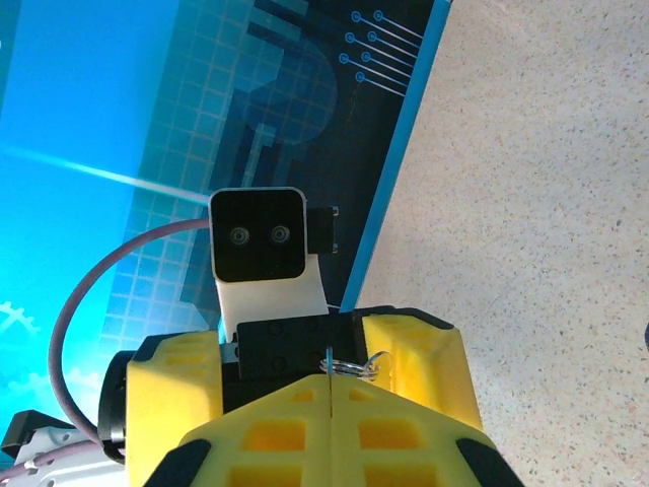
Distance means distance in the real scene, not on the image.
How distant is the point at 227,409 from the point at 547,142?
41.3 centimetres

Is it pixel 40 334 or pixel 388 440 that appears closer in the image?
pixel 388 440

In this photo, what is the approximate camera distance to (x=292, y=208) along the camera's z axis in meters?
0.18

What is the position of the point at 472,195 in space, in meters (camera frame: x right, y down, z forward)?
(0.185, -0.066, 0.503)

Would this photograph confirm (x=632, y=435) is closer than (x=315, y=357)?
No

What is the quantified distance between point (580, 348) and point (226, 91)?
1.983 feet

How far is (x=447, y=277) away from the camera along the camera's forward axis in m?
0.51

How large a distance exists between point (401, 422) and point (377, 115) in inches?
29.02

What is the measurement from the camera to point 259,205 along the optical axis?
0.585 feet

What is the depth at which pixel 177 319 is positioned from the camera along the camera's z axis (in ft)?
2.30

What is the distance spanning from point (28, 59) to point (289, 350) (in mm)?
647

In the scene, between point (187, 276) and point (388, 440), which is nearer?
point (388, 440)

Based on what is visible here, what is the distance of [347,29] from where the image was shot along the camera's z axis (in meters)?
0.69

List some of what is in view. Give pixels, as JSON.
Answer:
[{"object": "thin wire key ring", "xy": [352, 366]}]

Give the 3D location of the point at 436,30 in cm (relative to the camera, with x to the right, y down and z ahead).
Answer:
(19.9, -38.9, 70.7)

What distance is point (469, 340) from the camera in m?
0.45

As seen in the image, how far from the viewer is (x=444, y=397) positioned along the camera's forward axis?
0.10 metres

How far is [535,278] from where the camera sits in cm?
38.9
